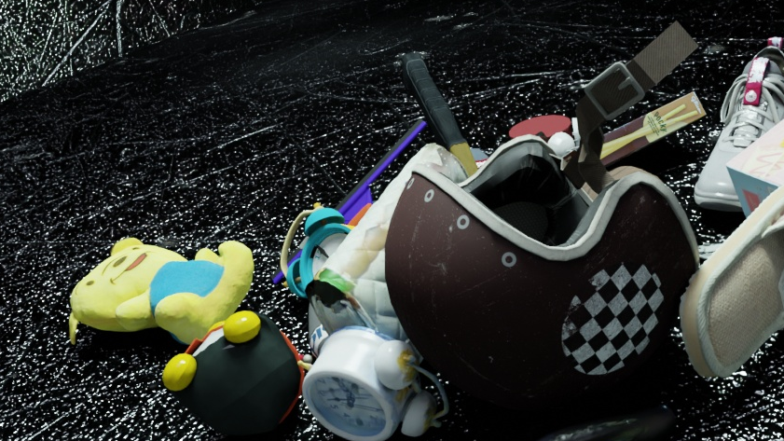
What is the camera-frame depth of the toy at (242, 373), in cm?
73.0
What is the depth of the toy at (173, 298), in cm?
91.9
